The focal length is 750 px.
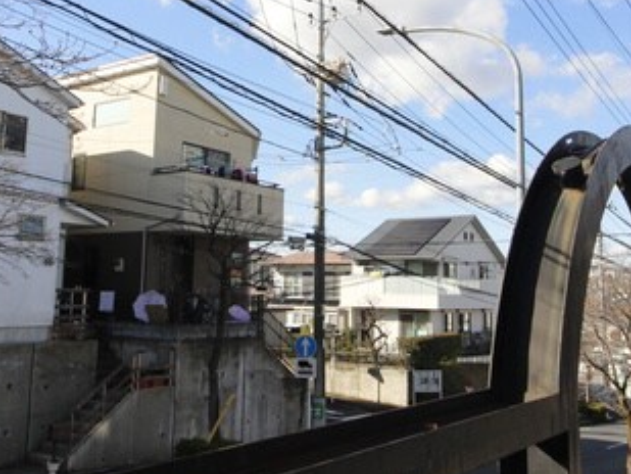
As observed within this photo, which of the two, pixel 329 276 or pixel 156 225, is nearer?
pixel 156 225

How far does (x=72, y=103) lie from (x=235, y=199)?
6.59 meters

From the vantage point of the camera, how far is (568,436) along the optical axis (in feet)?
20.1

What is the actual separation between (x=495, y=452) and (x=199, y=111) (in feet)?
78.8

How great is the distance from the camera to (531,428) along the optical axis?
5.71m

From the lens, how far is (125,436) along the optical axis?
20.4 meters

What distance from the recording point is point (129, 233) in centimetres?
2633

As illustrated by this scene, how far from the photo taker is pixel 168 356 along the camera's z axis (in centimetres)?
2209

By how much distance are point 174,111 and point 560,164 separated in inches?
860

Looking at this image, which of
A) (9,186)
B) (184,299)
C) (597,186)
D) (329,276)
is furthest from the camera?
(329,276)

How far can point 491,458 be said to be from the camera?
17.3ft

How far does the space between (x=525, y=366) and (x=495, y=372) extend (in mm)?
250

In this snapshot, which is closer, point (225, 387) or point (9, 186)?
point (9, 186)

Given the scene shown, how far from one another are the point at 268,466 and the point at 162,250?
22632 mm

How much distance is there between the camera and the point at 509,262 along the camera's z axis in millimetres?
6404

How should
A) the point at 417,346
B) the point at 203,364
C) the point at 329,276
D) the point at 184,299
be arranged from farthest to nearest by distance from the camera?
the point at 329,276 > the point at 417,346 > the point at 184,299 > the point at 203,364

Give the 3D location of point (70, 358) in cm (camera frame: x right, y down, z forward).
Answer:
(-683, 334, 2114)

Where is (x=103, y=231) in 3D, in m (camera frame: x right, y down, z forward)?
(-7.67, -0.23, 27.09)

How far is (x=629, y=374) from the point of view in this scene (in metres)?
16.5

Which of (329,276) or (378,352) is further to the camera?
(329,276)

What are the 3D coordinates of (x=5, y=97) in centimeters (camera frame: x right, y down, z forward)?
(-866, -392, 2066)

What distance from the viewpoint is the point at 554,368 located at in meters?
5.99

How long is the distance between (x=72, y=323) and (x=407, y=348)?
17.4m
